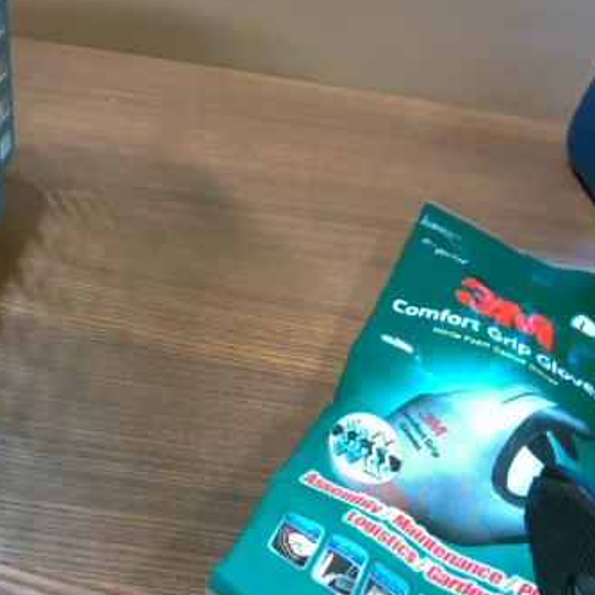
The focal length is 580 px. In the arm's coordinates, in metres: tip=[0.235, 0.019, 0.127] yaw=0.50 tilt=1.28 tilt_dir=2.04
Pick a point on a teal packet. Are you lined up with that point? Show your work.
Teal packet: pixel (480, 391)
Going straight down, the gripper lands: below the image
Offset right in the image ≈ 0.128 m
Offset up in the image ≈ 0.125 m
Image right, in the arm's axes = (cos(yaw), sin(yaw)) = (cos(0.50), sin(0.50)) = (0.878, 0.479)
Image up, in the arm's axes = (-sin(yaw), cos(yaw)) = (-0.479, 0.878)
Move = offset right × image right + offset up × image up = 0.128 × (0.878, 0.479) + 0.125 × (-0.479, 0.878) = (0.053, 0.171) m
Target = tip + move = (0.235, 0.019) + (0.053, 0.171) = (0.288, 0.190) m
Distance to move = √(0.053² + 0.171²) = 0.179 m
Lined up (within 0.02 m)? 0.179 ≥ 0.02, so no
